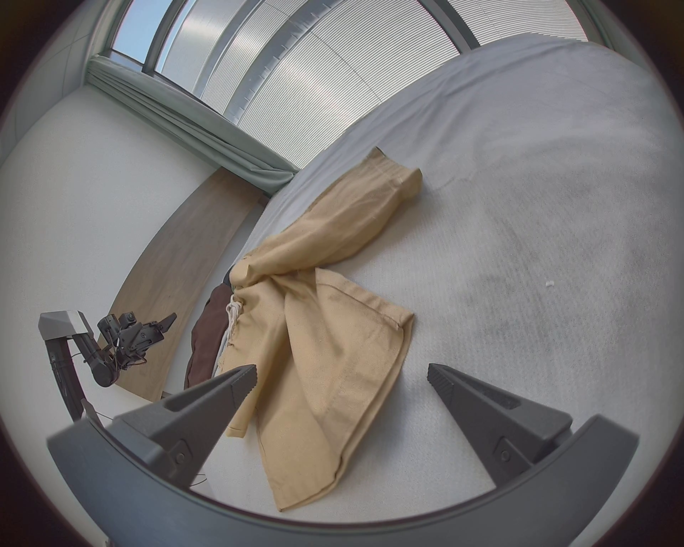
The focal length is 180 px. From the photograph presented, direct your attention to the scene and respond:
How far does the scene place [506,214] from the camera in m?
0.094

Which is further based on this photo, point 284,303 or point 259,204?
point 259,204

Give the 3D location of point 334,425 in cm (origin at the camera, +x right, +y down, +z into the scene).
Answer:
(-0.4, 8.6, 8.7)

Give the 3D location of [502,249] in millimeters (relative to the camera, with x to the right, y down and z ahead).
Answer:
(98, -15, 89)

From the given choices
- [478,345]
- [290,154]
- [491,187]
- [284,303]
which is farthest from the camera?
[290,154]

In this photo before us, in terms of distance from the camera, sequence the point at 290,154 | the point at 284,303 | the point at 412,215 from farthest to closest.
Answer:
the point at 290,154
the point at 284,303
the point at 412,215

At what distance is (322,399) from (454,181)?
0.663 ft

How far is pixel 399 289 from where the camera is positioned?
13.5cm

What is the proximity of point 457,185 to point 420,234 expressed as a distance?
59mm

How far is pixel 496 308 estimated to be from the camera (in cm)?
7.9

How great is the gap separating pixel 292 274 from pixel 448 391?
8.37 inches

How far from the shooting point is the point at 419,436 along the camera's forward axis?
0.074 metres

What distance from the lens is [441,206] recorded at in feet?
0.462

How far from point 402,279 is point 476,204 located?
0.082 metres

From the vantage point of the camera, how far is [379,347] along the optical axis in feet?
0.384

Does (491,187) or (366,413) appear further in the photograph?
(491,187)

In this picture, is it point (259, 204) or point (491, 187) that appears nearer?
point (491, 187)

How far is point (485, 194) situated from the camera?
0.366 feet

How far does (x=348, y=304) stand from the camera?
0.153m

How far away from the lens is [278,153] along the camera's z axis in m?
1.113

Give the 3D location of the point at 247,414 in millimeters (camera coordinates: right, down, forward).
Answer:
(-100, 149, 154)

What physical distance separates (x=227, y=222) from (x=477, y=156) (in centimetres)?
129.3

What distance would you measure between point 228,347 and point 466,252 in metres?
0.418
